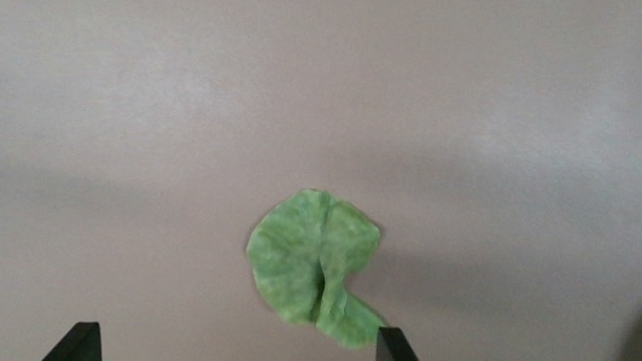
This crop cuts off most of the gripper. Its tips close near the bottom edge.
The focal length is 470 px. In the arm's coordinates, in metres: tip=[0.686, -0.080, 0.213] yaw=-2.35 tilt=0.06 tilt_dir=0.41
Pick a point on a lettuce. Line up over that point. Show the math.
Lettuce: at (295, 263)
Going straight down, the gripper lands at: (273, 232)
Error right in the picture: about 0.017 m
Error up in the picture: about -0.026 m
Picture right, in the arm's axes = (cos(yaw), sin(yaw)) = (cos(-2.35), sin(-2.35)) = (-0.703, -0.711)
Picture up, in the arm's axes = (-sin(yaw), cos(yaw)) = (0.711, -0.703)
Move = error right * picture right + error up * picture up = 0.017 * (-0.703, -0.711) + (-0.026) * (0.711, -0.703) = (-0.030, 0.006) m
Goal = tip + move = (0.686, -0.080) + (-0.030, 0.006) = (0.656, -0.074) m
Distance to move = sqrt((-0.030)^2 + 0.006^2) = 0.031 m
Lined up to begin with (within 0.02 m)? 0.031 >= 0.02, so no
